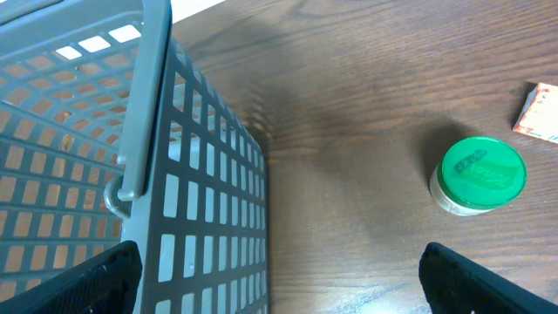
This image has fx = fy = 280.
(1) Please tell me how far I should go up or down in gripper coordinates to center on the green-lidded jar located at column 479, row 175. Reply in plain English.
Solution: You'd move 0.05 metres down.
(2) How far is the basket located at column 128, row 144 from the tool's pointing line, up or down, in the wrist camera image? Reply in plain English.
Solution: 0.02 metres up relative to the gripper axis.
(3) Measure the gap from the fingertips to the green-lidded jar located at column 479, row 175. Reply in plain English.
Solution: 0.24 metres in a straight line.
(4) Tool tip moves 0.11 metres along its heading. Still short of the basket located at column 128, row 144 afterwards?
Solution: No.
